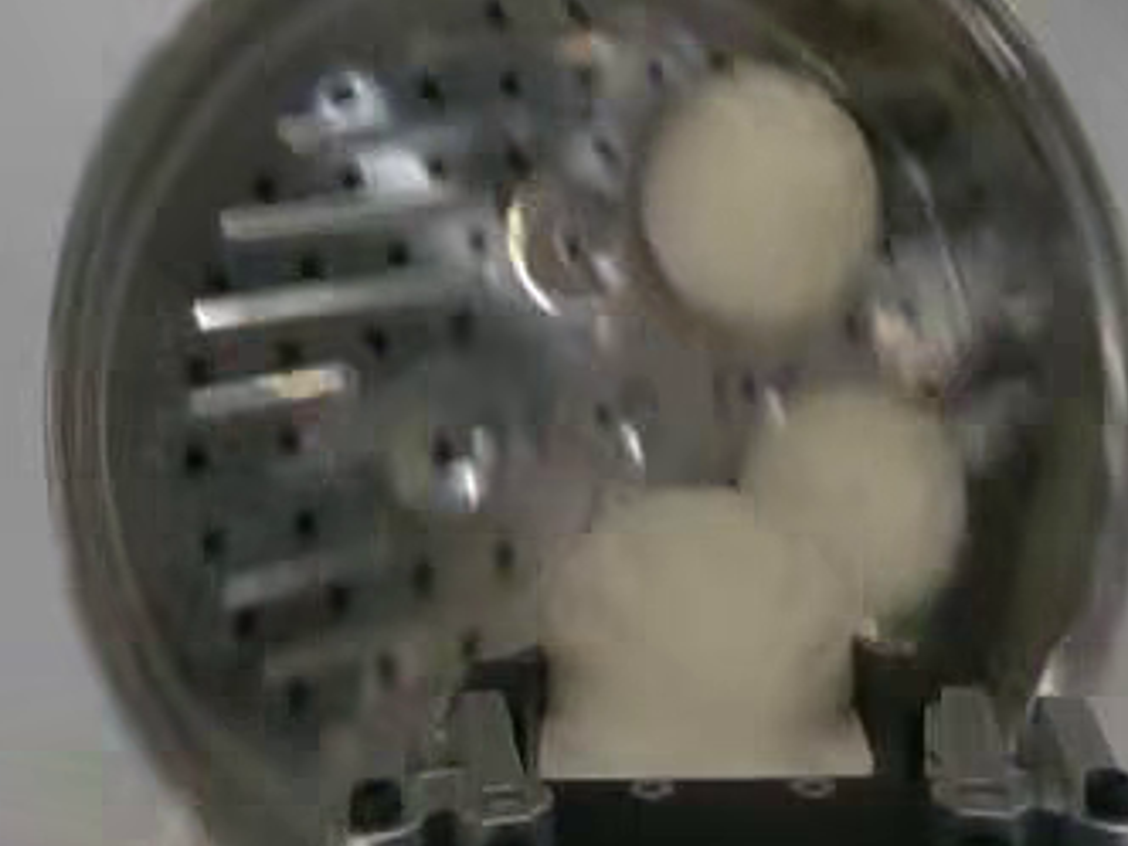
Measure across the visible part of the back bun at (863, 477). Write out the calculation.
Actual size ≈ 7.1 cm
Edges: (792, 400), (949, 569)
Apparent size = sqrt((949 - 792)^2 + (569 - 400)^2) = 231 px
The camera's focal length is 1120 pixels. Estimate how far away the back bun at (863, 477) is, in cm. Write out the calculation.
Depth = focal length * actual size / apparent size = 1120 * 7.1 / 231 = 34.4 cm
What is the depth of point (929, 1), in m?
0.320
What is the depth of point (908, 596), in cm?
33.8
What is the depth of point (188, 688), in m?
0.272
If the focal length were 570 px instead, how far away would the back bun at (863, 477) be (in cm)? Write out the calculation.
Depth = focal length * actual size / apparent size = 570 * 7.1 / 231 = 17.5 cm
